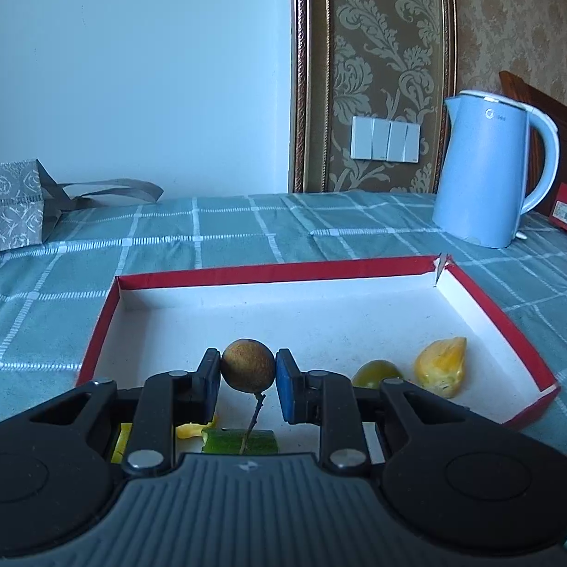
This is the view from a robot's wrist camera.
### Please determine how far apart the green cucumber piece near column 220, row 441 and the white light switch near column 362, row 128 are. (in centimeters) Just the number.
65.4

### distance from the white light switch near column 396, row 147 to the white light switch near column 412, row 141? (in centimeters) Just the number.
4.7

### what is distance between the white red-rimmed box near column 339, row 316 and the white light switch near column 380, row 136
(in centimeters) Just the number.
52.4

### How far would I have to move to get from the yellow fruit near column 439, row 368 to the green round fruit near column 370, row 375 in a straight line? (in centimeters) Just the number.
5.7

